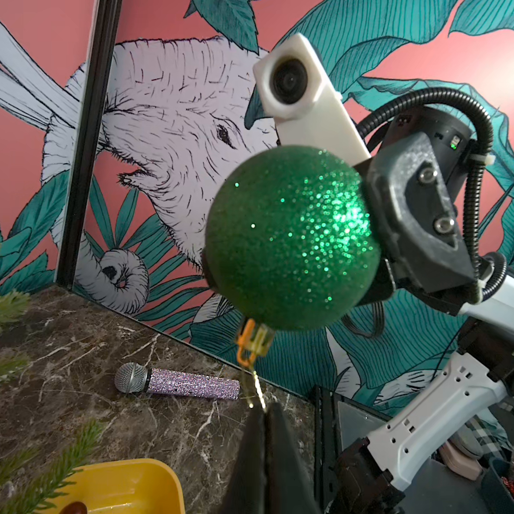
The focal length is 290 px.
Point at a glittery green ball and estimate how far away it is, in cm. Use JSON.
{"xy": [292, 252], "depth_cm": 7.6}
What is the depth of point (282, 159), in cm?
8.1
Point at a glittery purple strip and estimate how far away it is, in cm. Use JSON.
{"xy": [167, 382], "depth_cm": 56.0}
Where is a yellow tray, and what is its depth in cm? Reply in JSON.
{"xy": [130, 489], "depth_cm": 39.2}
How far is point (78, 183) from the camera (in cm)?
72.1
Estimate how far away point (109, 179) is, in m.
0.730
